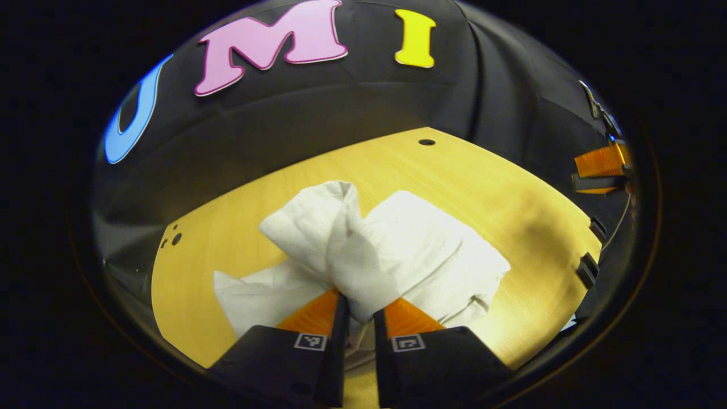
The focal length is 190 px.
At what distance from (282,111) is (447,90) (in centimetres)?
41.5

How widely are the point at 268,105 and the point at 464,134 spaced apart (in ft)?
1.982

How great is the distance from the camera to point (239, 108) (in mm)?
227

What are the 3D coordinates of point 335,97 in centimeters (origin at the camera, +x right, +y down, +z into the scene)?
(-5.1, -24.4, 29.4)

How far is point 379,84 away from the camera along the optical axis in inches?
11.70

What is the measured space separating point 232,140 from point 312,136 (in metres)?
0.171

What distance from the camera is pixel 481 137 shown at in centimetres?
51.0

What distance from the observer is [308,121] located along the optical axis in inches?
12.42

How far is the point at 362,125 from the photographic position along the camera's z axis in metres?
0.375

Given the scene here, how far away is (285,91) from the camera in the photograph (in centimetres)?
24.2

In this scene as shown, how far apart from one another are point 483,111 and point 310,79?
22.26 inches

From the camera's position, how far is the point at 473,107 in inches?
16.90

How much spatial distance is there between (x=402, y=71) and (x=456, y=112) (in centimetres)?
24.5

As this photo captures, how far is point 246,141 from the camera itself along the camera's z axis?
0.947 ft

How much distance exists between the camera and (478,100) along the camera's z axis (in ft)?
1.352

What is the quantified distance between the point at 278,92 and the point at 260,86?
0.037m

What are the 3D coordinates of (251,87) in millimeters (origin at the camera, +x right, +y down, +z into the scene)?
(-193, -236, 204)

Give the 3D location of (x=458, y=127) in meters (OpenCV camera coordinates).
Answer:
(0.313, -0.295, 0.482)
